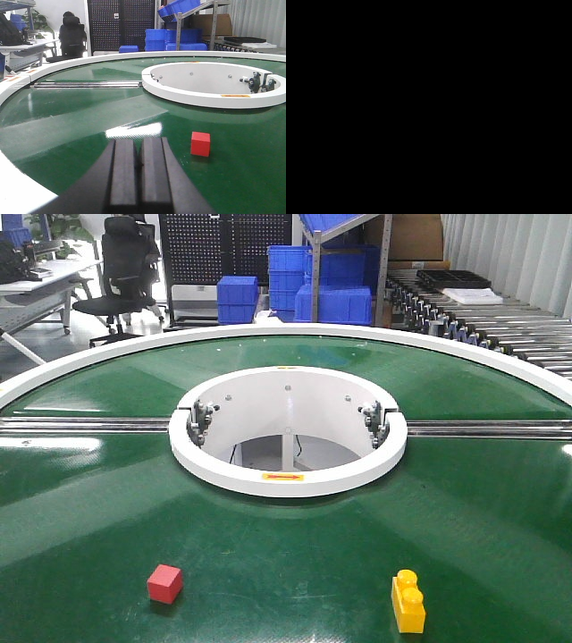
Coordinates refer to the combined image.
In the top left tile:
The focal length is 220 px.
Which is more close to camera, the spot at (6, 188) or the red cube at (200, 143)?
the spot at (6, 188)

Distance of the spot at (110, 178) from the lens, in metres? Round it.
0.09 m

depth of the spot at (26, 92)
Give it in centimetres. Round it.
87 cm

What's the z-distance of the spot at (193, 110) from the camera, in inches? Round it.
26 in

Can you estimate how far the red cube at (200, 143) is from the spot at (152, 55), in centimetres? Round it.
132 cm

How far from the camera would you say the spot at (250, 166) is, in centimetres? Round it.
41 cm

